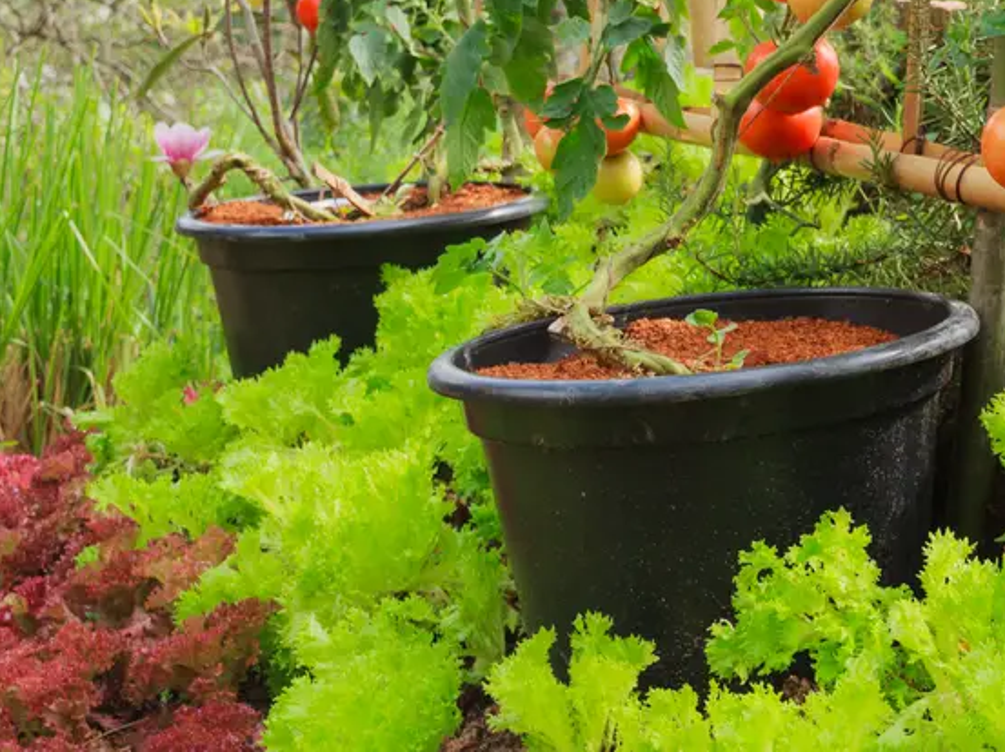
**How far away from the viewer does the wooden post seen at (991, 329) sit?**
4.9 ft

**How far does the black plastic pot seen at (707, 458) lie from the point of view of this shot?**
4.3 ft

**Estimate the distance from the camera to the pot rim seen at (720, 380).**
4.2 ft

